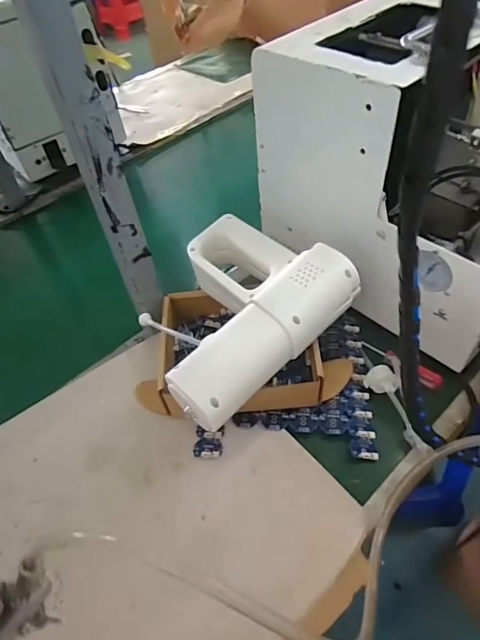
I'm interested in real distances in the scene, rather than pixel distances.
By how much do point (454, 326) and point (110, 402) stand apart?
1.255ft

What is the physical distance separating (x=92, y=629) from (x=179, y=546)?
0.09m

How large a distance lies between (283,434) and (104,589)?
21.1 cm

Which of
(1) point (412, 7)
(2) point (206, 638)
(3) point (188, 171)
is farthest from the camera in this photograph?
(3) point (188, 171)

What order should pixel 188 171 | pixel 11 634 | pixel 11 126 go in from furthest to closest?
pixel 188 171, pixel 11 126, pixel 11 634

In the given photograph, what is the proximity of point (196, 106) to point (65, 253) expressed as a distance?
0.49 metres

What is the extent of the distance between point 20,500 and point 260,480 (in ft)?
0.79

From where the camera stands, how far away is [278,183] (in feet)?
1.71

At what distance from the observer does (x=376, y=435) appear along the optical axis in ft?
1.46

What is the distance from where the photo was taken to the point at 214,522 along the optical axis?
1.322ft

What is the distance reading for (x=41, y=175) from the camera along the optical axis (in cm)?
86.4

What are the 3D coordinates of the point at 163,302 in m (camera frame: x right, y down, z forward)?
(-0.091, -0.020, 0.517)

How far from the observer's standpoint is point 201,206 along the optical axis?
130.2 cm

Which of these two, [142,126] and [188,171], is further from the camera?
[188,171]

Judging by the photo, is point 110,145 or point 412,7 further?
point 412,7

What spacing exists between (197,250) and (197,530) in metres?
0.29

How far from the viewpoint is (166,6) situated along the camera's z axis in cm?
159.7

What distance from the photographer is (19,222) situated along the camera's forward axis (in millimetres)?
844

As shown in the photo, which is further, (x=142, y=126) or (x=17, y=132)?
(x=142, y=126)

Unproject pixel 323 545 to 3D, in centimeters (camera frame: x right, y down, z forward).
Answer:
(7.6, 20.5, 39.8)

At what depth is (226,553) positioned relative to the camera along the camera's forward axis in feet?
1.25

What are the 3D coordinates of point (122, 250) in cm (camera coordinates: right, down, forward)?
(-12.2, -7.2, 45.2)

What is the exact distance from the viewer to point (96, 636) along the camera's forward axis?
1.180ft
